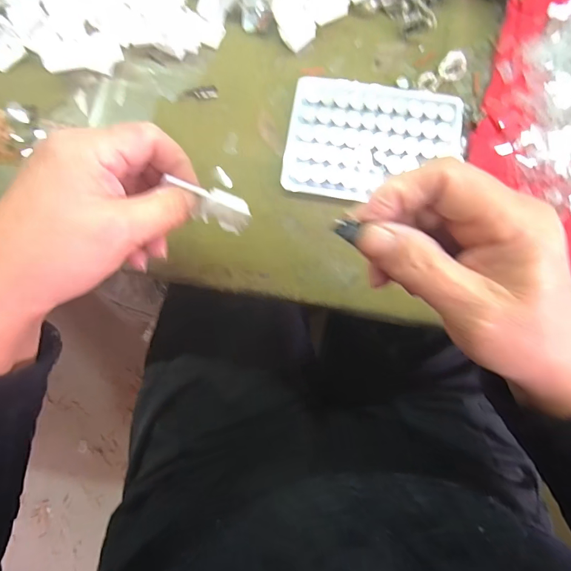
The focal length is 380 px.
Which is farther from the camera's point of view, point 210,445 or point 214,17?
point 210,445

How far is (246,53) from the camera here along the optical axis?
1.004 ft

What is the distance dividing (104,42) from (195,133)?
103mm

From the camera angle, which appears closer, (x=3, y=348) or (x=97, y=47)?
(x=3, y=348)

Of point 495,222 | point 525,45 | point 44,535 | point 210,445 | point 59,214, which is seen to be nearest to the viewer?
point 495,222

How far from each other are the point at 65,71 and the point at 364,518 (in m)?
0.362

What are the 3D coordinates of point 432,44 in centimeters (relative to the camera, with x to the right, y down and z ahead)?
(12.2, -20.0, 30.3)

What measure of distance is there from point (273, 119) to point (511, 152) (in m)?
0.187

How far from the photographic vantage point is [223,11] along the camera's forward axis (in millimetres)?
303

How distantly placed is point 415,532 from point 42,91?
39.0 cm

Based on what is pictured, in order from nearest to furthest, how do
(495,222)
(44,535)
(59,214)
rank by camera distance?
1. (495,222)
2. (59,214)
3. (44,535)

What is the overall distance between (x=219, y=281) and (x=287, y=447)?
0.177 metres

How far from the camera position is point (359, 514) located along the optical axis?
18.4cm

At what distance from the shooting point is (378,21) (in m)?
0.305

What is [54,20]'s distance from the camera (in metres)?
0.291

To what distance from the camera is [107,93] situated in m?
0.302

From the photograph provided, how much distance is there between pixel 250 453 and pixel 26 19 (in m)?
0.406

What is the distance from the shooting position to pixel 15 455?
23.5 centimetres

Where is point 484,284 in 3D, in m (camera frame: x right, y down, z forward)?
(0.077, -0.001, 0.146)

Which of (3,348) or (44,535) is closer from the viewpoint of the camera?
(3,348)

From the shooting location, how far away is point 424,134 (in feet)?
0.938

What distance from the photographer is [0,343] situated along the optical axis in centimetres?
17.5

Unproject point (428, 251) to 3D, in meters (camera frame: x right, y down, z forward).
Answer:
(0.057, -0.014, 0.150)
